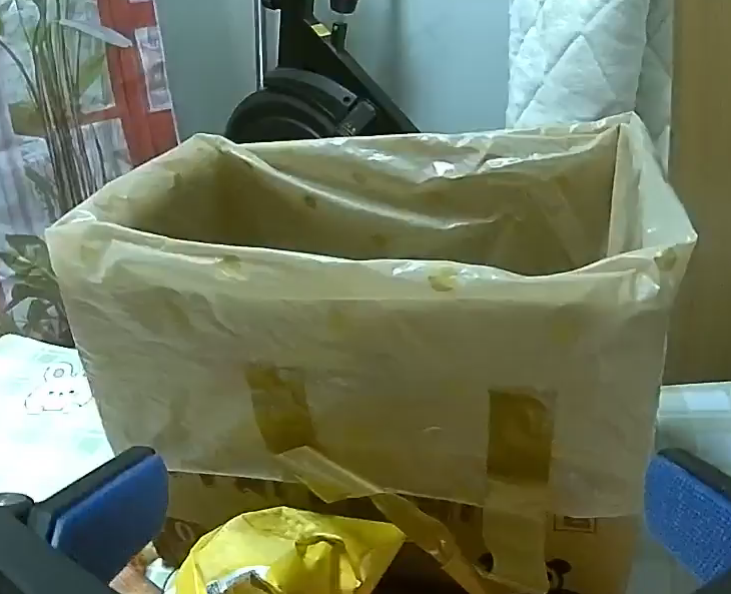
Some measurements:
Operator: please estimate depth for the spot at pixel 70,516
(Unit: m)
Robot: Looks like 0.095 m.
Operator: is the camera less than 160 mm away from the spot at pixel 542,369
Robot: No.
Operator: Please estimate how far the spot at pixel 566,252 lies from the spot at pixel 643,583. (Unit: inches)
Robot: That's roughly 8.4 in.
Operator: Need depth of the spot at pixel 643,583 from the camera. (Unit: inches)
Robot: Somewhere near 15.6 in.
